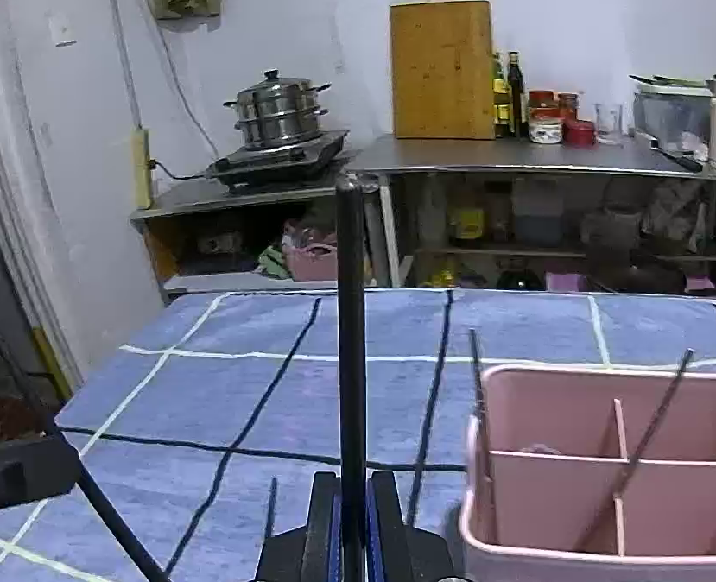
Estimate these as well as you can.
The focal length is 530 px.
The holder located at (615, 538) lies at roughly 200 millimetres from the camera.
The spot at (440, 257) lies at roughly 1673 millimetres from the camera.
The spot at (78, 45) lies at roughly 1212 millimetres from the camera.
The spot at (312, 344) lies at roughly 588 millimetres from the camera.
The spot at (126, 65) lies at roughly 1403 millimetres from the camera.
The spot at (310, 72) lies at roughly 1660 millimetres from the camera.
